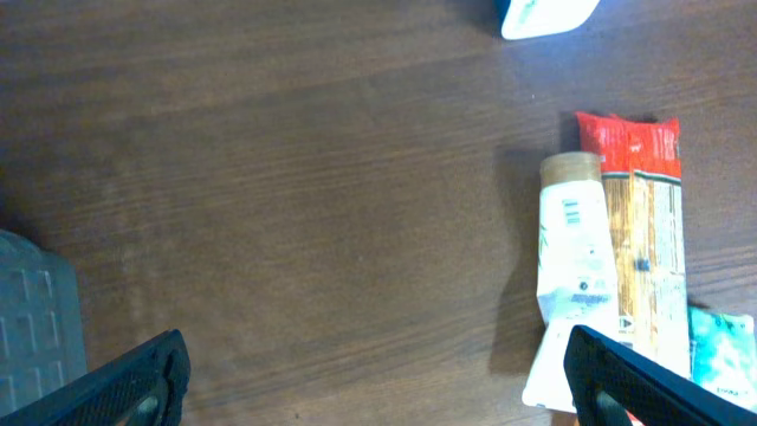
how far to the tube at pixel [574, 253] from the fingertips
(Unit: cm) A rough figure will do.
27 cm
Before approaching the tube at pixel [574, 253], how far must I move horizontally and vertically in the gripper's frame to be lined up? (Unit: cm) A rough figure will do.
right 16 cm, down 10 cm
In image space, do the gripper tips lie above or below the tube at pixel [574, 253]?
below
